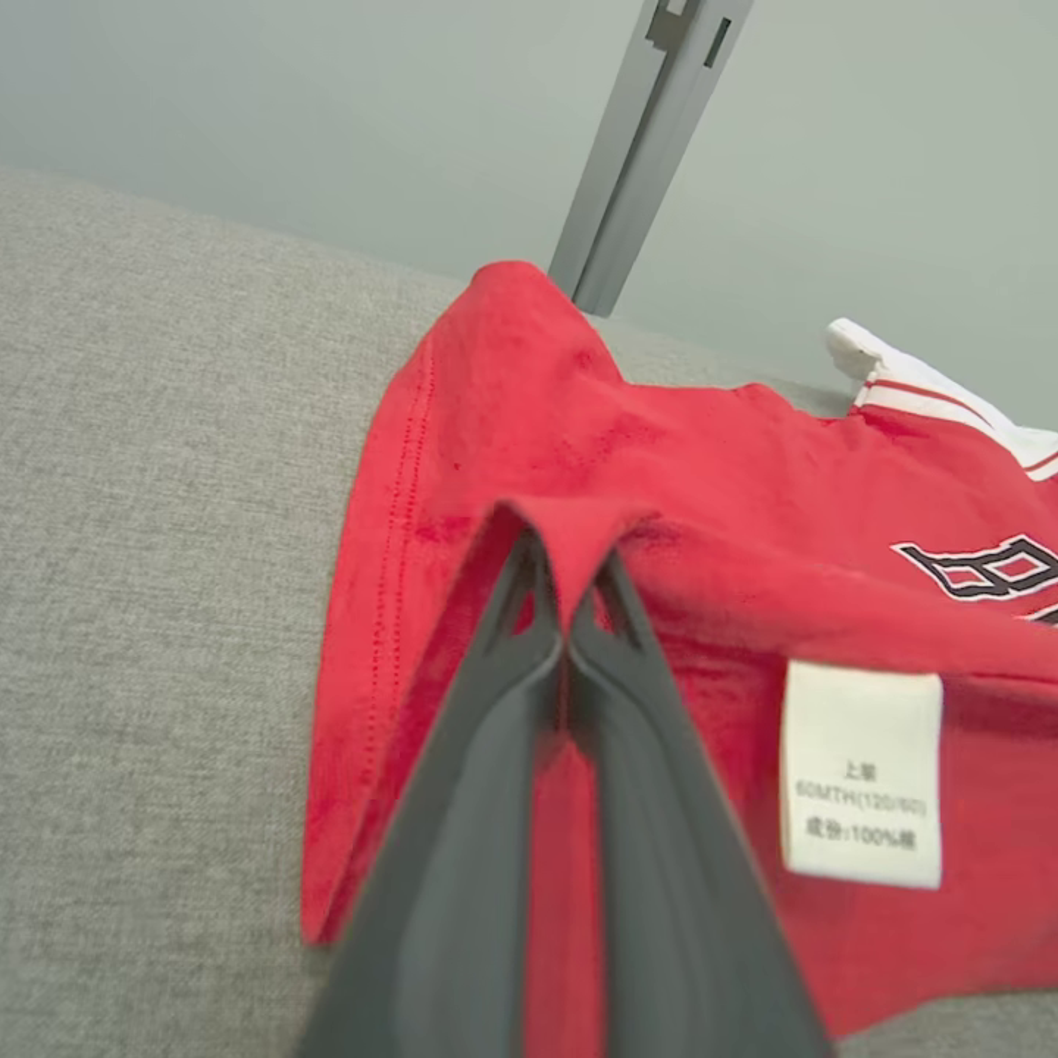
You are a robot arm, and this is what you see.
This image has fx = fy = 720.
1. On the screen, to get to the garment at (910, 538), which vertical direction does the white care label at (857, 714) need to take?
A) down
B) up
B
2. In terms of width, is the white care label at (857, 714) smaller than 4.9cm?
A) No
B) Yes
B
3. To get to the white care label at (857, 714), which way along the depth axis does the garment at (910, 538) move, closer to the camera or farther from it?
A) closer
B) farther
A
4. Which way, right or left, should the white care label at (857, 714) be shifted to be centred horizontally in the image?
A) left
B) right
A
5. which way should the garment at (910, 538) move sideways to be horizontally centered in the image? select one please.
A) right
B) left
B
